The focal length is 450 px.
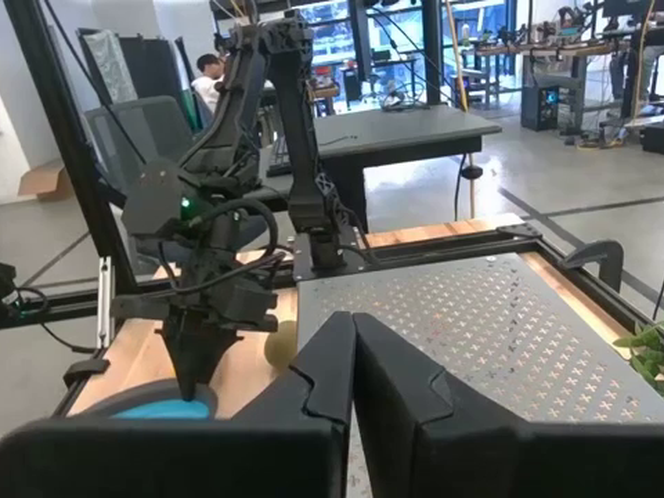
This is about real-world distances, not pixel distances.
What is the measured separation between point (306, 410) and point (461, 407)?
2.1cm

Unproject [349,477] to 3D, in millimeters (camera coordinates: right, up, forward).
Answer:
(10, -128, 249)

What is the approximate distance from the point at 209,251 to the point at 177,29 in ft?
19.025

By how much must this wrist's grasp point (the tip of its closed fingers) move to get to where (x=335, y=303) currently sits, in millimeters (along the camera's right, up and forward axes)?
(-4, -32, 307)

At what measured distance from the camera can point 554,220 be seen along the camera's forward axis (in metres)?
2.898

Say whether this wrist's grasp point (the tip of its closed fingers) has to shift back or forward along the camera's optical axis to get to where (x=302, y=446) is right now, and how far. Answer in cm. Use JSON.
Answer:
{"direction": "back", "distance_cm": 7.6}

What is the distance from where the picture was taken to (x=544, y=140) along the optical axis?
4542 millimetres

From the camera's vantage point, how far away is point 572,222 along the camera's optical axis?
9.334 ft

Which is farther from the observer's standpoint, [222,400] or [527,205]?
[527,205]

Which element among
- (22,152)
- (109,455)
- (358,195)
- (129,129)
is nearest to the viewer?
(109,455)

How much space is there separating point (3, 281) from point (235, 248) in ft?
1.795

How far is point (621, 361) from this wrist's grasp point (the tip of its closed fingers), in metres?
0.279

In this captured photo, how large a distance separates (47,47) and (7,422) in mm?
1789

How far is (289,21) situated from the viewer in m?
0.579

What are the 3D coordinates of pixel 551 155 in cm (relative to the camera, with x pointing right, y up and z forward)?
(198.2, 84.5, 410.6)

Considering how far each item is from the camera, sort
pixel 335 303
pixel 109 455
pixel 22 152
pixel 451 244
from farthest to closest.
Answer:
1. pixel 22 152
2. pixel 451 244
3. pixel 335 303
4. pixel 109 455

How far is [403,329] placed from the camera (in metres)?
0.371

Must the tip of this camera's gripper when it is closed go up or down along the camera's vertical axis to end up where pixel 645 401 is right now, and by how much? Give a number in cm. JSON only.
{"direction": "down", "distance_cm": 7.3}

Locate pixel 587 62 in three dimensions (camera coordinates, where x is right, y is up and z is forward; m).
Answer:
(2.465, 1.798, 4.386)

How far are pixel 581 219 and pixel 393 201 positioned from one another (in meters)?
1.319

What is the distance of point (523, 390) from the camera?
0.297 m

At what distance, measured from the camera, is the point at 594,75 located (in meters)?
4.585

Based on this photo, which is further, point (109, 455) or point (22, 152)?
point (22, 152)

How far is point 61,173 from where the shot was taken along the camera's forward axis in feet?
16.207

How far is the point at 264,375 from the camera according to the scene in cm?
56.6

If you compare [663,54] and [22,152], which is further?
[22,152]

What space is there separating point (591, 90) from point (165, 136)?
4.387 metres
